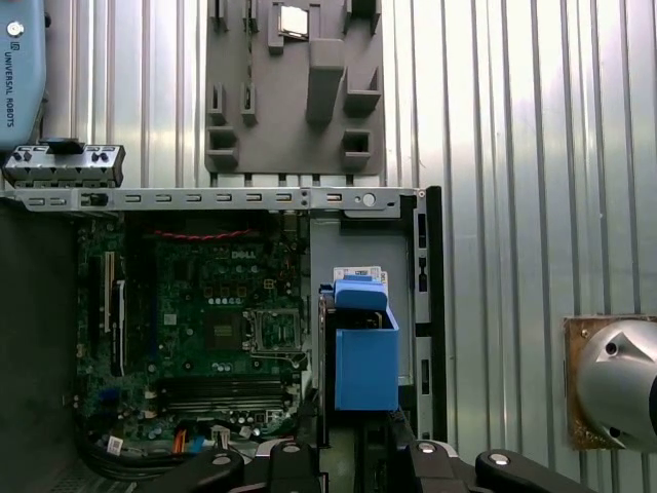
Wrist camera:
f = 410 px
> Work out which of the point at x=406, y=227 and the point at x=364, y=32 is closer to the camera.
the point at x=406, y=227
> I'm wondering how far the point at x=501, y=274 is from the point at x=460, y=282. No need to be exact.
52 millimeters
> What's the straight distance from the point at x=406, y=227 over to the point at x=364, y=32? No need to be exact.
294 millimeters
